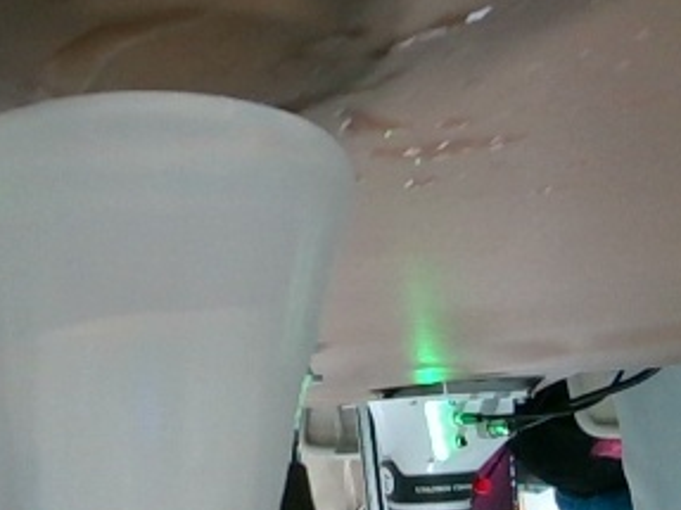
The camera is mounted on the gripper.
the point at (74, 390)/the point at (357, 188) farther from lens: the point at (357, 188)
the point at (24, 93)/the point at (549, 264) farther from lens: the point at (549, 264)
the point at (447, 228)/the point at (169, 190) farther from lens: the point at (447, 228)
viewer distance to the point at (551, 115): 7.6 inches
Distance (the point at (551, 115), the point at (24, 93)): 4.2 inches
